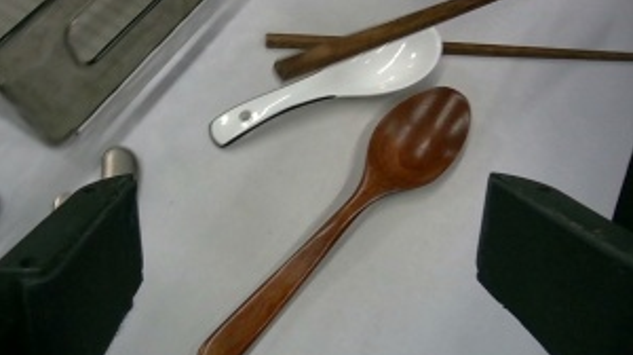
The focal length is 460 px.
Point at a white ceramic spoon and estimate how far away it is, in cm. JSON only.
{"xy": [387, 68], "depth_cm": 25.1}
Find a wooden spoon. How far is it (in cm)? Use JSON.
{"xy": [418, 138], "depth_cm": 22.7}
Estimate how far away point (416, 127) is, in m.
0.229
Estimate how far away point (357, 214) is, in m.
0.220
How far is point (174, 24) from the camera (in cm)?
26.8
